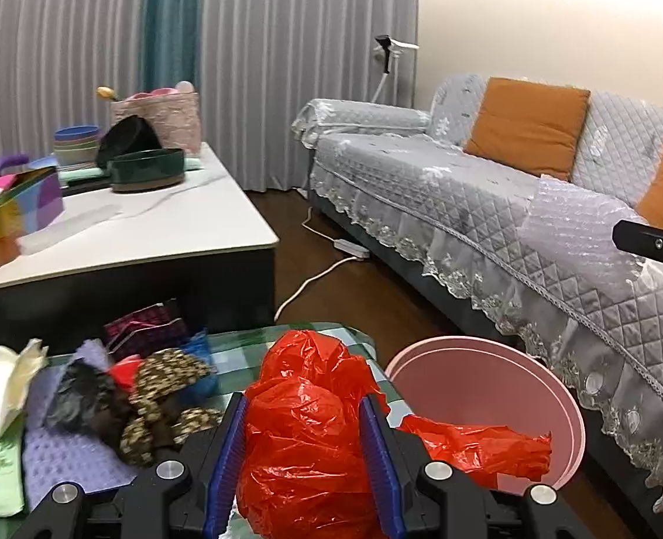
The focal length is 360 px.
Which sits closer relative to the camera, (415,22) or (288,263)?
(288,263)

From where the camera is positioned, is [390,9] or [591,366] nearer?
[591,366]

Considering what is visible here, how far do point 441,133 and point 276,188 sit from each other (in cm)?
109.1

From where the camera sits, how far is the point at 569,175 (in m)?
1.078

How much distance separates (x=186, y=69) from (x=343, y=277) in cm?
152.9

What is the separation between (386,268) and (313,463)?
1.230 metres

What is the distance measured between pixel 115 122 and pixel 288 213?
1.206 metres

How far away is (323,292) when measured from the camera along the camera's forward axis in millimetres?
1116

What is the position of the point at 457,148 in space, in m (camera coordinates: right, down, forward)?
(0.583, -0.567, 1.529)

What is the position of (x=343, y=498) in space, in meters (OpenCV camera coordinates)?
(0.005, 0.069, 0.094)

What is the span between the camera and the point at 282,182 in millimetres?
2265

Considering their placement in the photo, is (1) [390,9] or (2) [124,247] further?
(1) [390,9]

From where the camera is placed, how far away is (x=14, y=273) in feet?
0.844

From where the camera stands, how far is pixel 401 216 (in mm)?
1062

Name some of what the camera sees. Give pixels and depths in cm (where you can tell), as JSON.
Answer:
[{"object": "pink bin", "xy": [511, 376], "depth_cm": 43.3}, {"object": "crumpled red plastic bag", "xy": [306, 475], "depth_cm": 9.5}, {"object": "white coffee table", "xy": [166, 223], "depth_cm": 38.7}, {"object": "grey-covered sofa", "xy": [511, 212], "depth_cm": 67.7}, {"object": "bubble wrap", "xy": [576, 223]}]

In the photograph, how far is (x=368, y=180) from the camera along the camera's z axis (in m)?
1.218

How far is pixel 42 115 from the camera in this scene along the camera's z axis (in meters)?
1.437

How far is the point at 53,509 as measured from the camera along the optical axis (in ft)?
0.145
